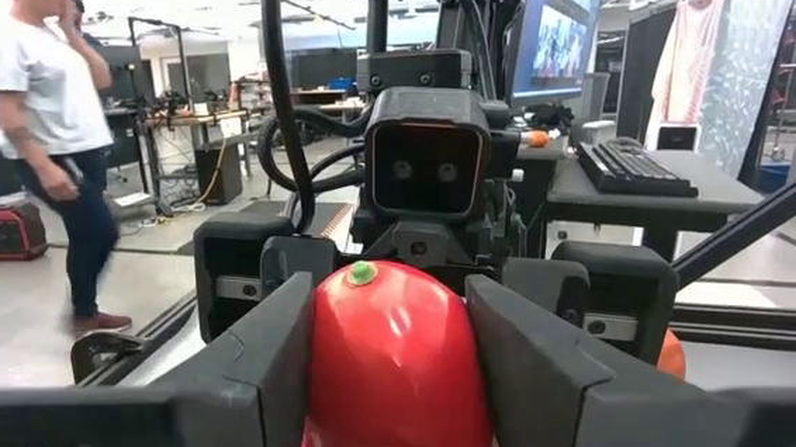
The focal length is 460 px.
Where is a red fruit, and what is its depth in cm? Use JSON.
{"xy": [397, 401], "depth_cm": 8.3}
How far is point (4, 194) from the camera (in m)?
4.369
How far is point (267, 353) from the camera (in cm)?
6.8
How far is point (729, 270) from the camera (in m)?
2.760
